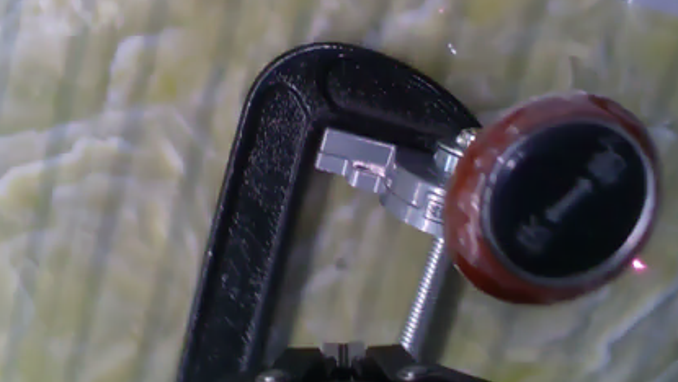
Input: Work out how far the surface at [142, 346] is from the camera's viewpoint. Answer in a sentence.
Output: The depth is 17.4 in.
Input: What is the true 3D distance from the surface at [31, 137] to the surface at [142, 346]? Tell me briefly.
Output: About 5.4 in.
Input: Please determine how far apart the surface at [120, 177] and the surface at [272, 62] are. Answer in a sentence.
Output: They're about 4.4 in apart.
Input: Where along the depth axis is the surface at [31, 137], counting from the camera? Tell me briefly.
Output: Depth: 16.5 in.
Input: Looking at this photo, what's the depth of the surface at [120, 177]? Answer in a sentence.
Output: It's 16.5 in away.
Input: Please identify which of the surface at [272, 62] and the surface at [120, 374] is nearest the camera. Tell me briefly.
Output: The surface at [272, 62], by the look of it.
